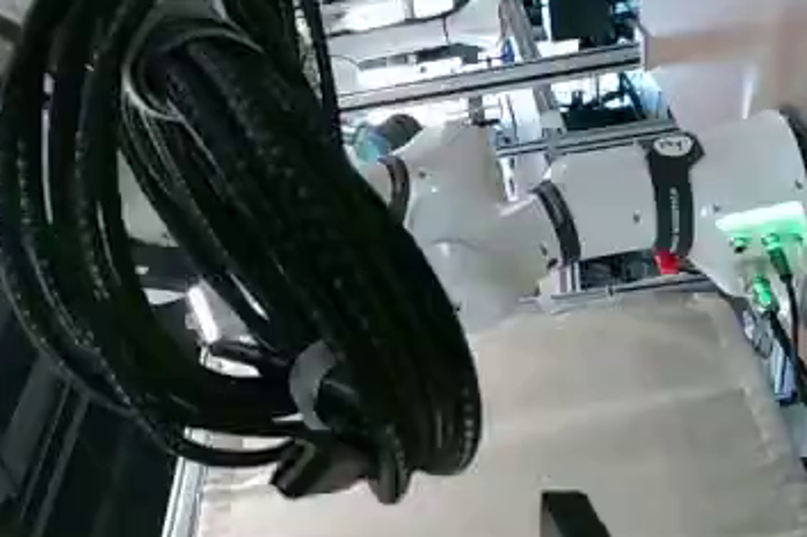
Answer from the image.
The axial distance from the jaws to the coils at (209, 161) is 3 cm.
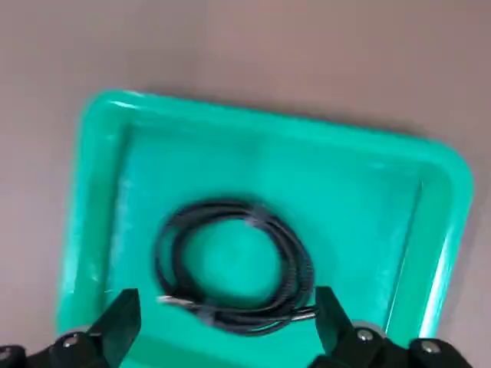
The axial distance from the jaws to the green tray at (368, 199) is 12 cm.
